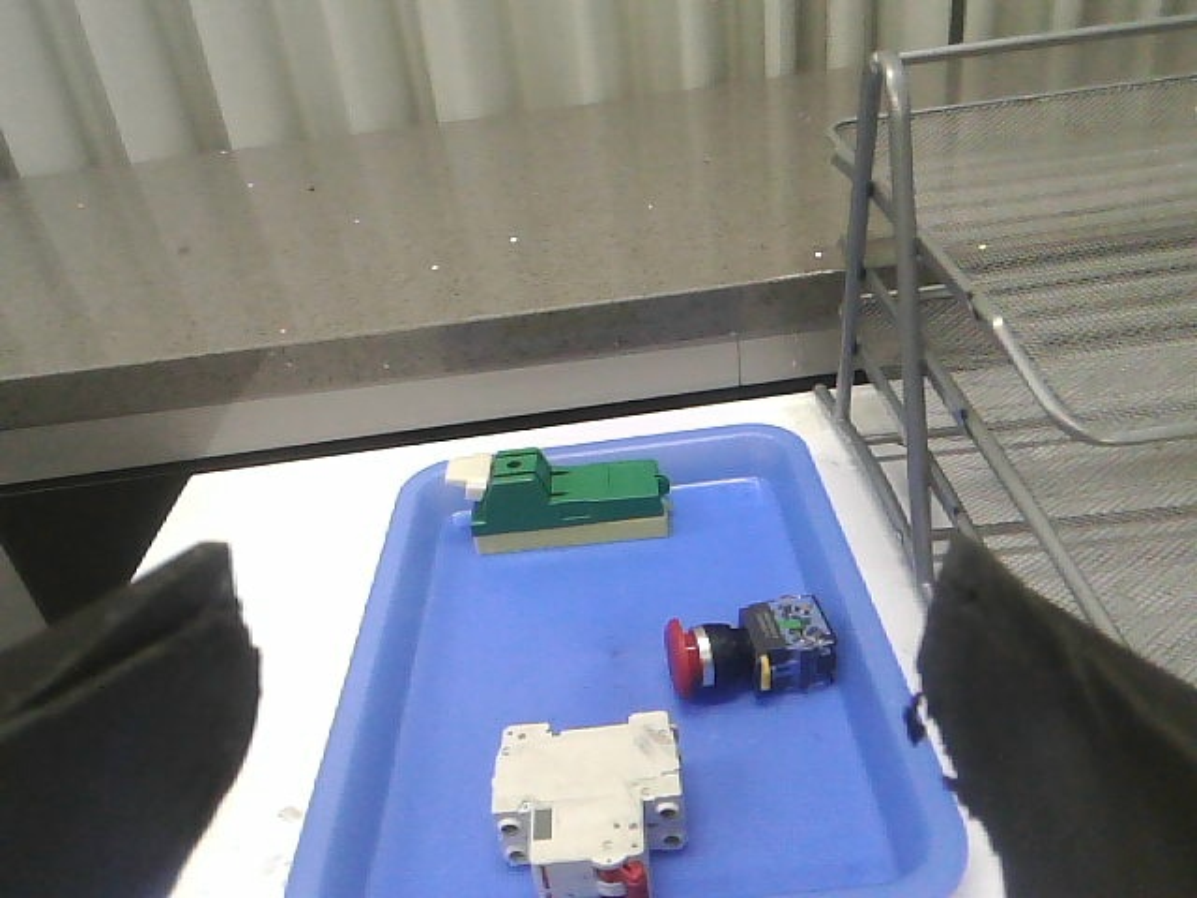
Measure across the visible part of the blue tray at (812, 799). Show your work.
Actual size ≈ 25.7 cm
Edge pixels: (352, 662), (894, 662)
Size in pixels = 894 - 352 = 542 px
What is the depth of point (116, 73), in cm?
113.5
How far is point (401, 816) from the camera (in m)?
0.41
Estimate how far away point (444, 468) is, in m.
0.59
